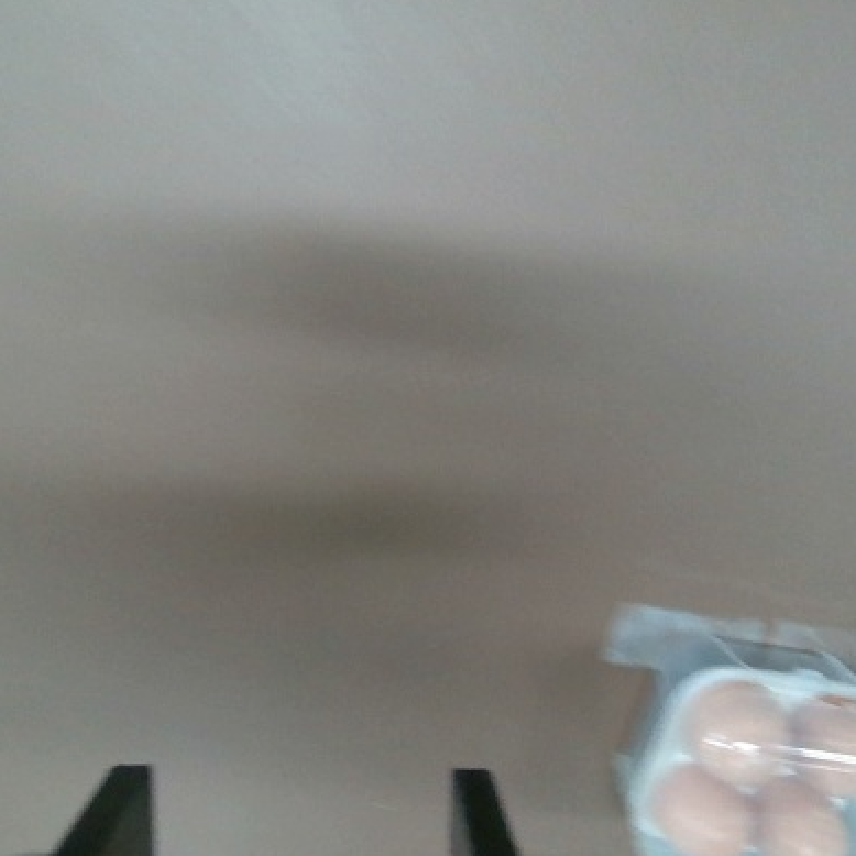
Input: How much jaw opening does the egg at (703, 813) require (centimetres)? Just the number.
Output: 4.8
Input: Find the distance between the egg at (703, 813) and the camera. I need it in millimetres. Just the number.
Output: 364
